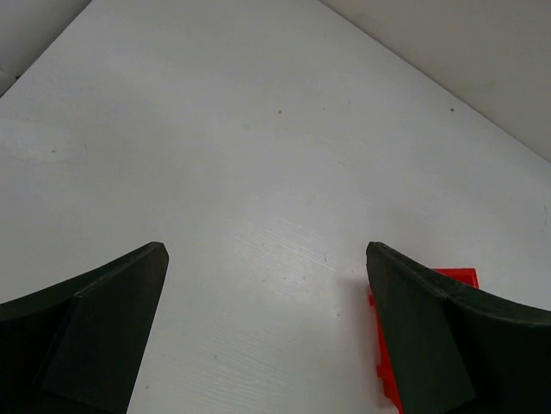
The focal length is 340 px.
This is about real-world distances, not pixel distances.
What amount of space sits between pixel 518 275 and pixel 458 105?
1.070 feet

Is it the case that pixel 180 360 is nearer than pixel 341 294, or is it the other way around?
pixel 180 360

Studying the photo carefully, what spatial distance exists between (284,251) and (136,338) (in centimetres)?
31.5

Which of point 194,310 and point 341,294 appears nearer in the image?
point 194,310

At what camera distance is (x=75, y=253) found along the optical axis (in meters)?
0.34

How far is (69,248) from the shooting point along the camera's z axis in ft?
1.13

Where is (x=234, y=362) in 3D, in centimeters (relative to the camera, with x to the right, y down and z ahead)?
(-4.8, 16.7, 37.3)

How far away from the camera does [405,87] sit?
23.50 inches

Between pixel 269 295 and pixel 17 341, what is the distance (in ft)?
1.15

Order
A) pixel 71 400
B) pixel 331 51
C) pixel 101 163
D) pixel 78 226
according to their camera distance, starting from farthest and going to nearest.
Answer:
pixel 331 51 > pixel 101 163 > pixel 78 226 > pixel 71 400

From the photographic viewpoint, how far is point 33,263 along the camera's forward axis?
1.082ft

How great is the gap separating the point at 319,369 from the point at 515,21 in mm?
575

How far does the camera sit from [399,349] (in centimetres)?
11.2

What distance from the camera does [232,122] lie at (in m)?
0.45

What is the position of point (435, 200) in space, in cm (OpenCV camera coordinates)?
(25.8, -1.9, 55.0)

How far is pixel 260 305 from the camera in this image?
1.312ft

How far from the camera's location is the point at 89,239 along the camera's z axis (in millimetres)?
353
